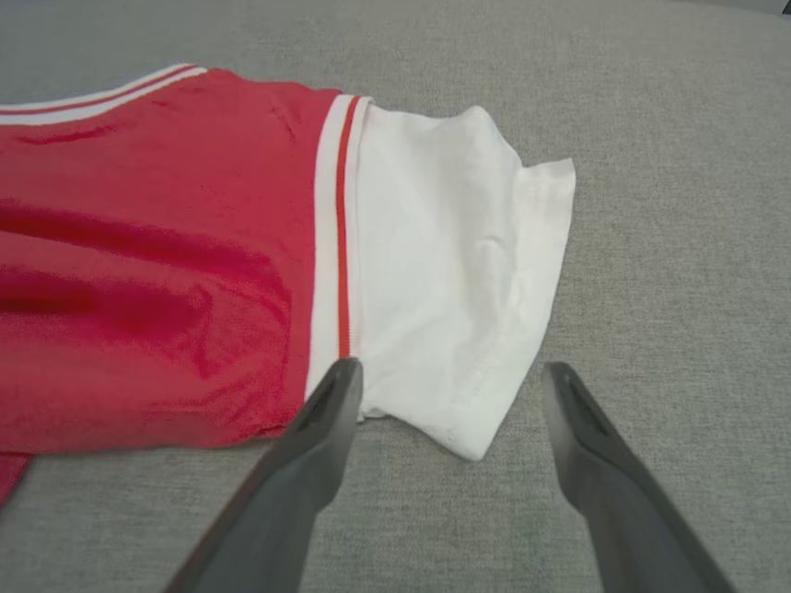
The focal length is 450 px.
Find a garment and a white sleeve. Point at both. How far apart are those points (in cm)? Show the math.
Garment: pixel (146, 242), depth ~ 16.7 cm
White sleeve: pixel (461, 222), depth ~ 18.3 cm
Difference in the image plane ~ 11.9 cm
Depth difference = 18.3 - 16.7 = 1.6 cm
Total distance = sqrt(difference in the image plane**2 + depth difference**2) = sqrt(11.9**2 + 1.6**2) = 12.0 cm
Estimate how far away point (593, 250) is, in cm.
18.9
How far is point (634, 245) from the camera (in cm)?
19.2
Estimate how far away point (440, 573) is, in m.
0.138
